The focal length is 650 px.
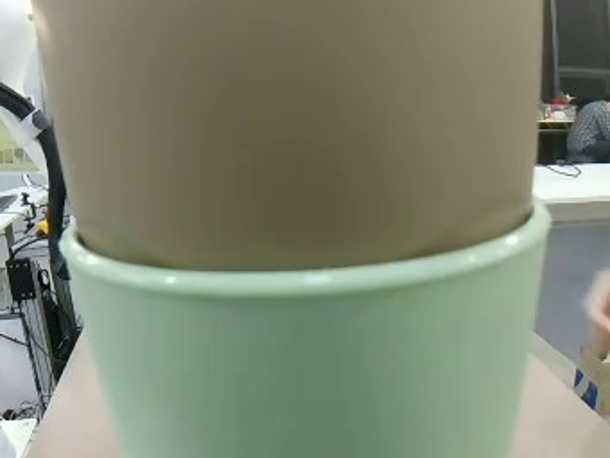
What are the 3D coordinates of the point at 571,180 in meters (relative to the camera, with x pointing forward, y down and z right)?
(2.083, -0.184, 0.914)

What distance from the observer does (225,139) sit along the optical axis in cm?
6.3

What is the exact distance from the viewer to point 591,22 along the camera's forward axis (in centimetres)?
654.6

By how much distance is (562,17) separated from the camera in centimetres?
649.4

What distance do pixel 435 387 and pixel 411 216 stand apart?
0.068 feet

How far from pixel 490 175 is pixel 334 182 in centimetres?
1.9

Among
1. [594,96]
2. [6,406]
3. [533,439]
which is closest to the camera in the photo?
[533,439]

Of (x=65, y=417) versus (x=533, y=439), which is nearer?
(x=533, y=439)

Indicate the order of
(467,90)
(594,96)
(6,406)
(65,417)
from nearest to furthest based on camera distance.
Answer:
(467,90) < (65,417) < (6,406) < (594,96)

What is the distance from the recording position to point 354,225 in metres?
0.07

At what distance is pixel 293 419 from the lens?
0.07 meters

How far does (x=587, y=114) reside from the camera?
6.36 m

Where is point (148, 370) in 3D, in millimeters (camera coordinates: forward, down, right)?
(74, 17, -19)

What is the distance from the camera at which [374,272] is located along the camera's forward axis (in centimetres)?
6.6

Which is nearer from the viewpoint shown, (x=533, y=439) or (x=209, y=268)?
(x=209, y=268)

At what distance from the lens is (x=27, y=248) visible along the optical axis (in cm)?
223.0

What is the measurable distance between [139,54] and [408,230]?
33 mm

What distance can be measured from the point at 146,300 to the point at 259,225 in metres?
0.02

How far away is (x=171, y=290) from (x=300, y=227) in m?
0.02

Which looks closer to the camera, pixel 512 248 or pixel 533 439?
pixel 512 248

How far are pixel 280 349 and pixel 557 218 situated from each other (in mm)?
1927

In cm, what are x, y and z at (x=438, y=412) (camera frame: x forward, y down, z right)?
(7.4, 2.2, 1.6)

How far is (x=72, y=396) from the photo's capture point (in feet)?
2.41
